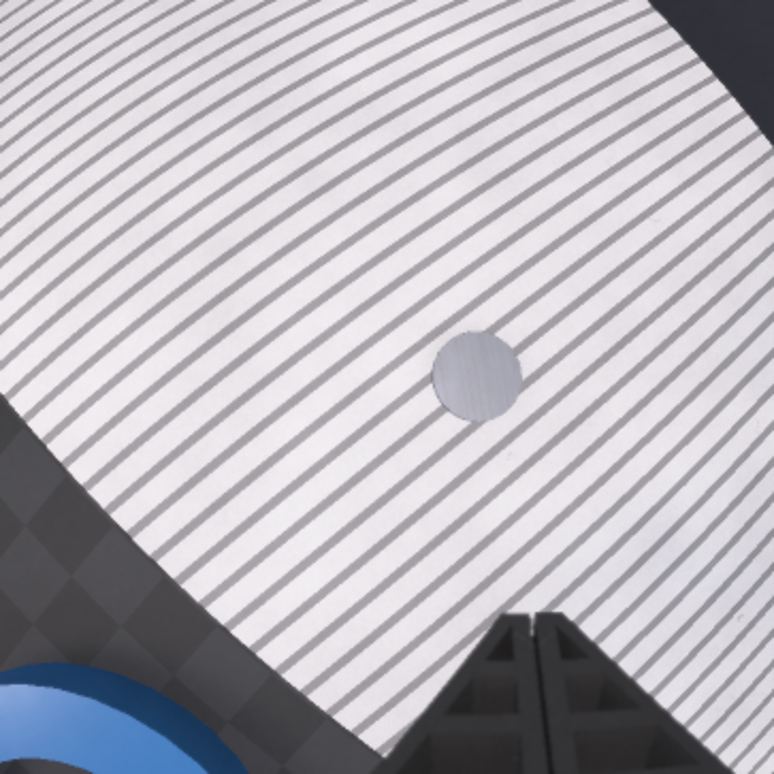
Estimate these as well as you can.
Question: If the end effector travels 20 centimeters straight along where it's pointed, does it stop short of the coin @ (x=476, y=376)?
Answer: Nope.

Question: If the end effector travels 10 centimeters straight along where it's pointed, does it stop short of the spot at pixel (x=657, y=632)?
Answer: Nope.

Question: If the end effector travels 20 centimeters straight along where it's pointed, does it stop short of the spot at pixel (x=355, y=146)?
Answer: Nope.

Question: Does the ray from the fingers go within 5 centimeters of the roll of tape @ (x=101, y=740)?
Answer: Nope.

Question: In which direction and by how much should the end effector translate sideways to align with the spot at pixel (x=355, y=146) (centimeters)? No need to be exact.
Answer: Left: 4 centimeters.

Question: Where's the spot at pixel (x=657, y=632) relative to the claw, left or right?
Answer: Right.

